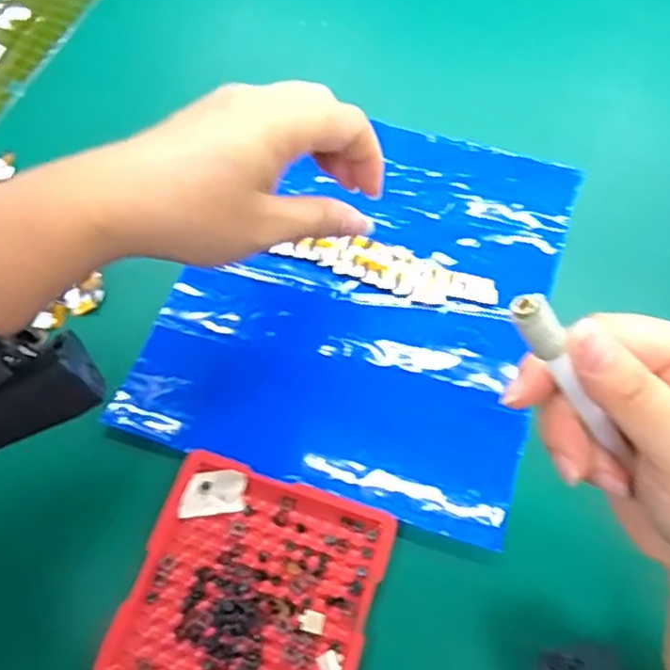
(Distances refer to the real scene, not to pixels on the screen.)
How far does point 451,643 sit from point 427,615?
14 millimetres

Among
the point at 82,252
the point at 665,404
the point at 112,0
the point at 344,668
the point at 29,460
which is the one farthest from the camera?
the point at 112,0

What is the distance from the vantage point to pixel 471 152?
40.0cm

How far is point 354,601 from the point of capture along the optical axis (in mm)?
292

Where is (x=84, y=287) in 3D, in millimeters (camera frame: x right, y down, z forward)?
(-134, -26, 356)

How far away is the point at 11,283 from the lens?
226 millimetres

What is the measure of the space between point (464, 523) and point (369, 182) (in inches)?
6.22

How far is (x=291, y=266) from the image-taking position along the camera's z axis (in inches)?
14.56

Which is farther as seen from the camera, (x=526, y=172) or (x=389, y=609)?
(x=526, y=172)

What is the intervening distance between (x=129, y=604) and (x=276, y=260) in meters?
0.186

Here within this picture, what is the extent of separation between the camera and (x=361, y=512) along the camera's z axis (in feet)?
1.011

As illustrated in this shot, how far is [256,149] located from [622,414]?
0.152 m

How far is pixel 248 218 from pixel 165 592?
0.166 meters

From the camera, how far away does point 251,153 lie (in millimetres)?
242

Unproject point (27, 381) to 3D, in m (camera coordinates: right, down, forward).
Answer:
(-0.121, 0.018, 0.263)

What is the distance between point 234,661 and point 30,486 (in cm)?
12.2

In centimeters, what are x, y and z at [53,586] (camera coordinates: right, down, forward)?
(-12.5, 11.1, 29.9)

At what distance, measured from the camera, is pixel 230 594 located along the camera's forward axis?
0.959 feet

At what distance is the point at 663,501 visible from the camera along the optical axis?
8.15 inches

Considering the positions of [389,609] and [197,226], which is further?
[389,609]

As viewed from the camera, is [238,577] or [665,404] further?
[238,577]

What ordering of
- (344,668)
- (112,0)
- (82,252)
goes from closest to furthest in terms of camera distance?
(82,252), (344,668), (112,0)

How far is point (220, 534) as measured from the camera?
30.4 centimetres
